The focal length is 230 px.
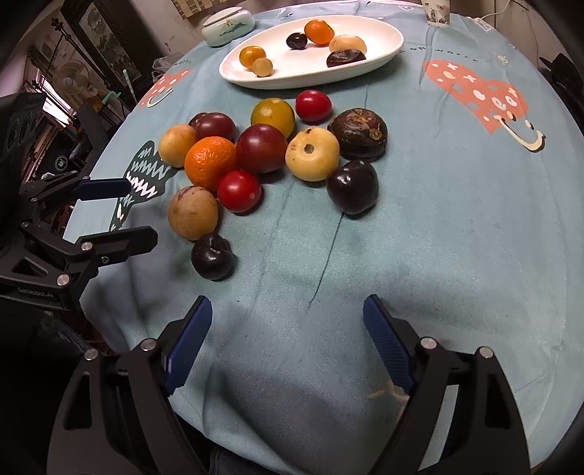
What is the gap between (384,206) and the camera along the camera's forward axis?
5.40 inches

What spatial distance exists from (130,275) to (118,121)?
2.94 metres

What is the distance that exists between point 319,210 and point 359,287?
57 mm

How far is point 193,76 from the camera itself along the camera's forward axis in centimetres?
31.9

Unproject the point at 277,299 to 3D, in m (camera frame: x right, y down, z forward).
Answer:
(-0.007, 0.037, 0.136)

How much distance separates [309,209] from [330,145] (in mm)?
45

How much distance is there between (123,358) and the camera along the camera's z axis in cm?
6.1

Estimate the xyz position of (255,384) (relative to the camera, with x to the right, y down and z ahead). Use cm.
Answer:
(-2.1, 9.1, 11.7)

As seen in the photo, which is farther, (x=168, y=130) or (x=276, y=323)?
(x=168, y=130)

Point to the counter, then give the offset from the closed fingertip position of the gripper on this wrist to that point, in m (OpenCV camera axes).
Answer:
(456, 226), offset (0.109, -0.045, -0.012)

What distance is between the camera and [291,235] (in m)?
0.15

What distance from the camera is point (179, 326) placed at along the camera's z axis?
85 millimetres

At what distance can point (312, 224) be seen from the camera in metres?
0.15

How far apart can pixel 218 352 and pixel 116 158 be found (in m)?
0.38

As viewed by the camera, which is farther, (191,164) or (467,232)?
(191,164)

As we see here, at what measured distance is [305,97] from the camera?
165 mm

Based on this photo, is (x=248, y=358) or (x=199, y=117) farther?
(x=199, y=117)

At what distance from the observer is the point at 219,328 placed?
0.452 ft
